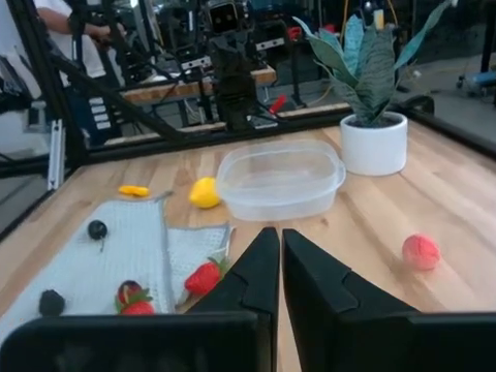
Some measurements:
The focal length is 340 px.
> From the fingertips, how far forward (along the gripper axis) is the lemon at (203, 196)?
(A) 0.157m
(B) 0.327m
B
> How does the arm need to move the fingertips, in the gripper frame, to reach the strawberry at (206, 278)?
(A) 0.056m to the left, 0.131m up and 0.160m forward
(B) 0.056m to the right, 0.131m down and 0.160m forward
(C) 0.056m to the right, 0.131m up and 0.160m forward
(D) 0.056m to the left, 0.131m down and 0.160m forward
D
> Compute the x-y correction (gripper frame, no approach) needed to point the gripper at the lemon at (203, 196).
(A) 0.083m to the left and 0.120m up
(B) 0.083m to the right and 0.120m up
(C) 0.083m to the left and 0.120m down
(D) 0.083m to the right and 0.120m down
C
